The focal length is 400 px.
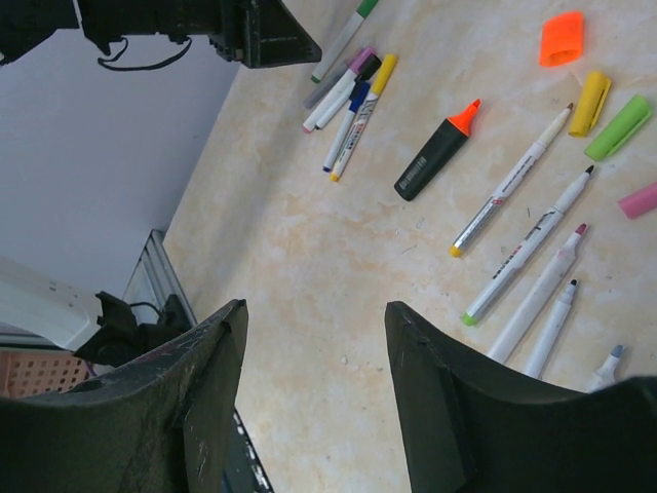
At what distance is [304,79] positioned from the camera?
1.752ft

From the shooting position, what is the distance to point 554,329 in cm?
25.1

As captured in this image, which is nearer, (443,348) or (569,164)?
(443,348)

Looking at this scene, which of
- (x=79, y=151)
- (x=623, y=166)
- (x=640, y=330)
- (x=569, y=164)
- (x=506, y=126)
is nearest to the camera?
(x=640, y=330)

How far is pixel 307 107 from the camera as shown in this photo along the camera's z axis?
1.655ft

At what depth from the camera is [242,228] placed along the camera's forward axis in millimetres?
570

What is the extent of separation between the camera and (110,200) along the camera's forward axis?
2.488ft

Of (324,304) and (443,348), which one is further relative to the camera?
(324,304)

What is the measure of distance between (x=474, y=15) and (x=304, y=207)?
10.05 inches

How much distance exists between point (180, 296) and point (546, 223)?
56.4 cm

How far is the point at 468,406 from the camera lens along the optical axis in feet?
0.223

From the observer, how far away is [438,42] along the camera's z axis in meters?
0.378

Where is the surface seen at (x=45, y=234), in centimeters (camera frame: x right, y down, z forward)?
(-51.8, -2.8, 72.9)

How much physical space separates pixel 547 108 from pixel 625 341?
168 mm

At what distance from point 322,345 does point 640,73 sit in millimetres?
329

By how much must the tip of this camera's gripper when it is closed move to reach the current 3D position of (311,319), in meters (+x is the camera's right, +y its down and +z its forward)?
(-0.014, 0.054, 0.278)

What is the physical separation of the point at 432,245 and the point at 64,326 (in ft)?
1.414

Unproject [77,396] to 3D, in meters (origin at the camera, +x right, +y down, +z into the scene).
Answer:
(-0.038, 0.022, 0.061)

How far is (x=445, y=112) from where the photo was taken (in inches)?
14.03

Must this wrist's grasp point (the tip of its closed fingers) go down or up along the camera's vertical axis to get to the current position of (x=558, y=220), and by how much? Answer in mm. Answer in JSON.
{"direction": "up", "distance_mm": 40}

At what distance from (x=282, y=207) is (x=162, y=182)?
15.71 inches

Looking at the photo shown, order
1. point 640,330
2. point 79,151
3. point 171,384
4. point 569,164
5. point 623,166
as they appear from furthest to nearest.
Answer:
point 79,151, point 569,164, point 623,166, point 640,330, point 171,384

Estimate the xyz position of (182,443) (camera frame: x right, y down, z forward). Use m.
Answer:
(-0.028, 0.037, 0.077)

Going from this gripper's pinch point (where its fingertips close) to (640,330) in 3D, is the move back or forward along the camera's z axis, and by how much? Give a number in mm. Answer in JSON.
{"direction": "forward", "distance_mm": 77}

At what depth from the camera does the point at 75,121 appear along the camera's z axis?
0.666 m

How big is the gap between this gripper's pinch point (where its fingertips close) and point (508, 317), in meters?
0.186

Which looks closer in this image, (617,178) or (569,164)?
(617,178)
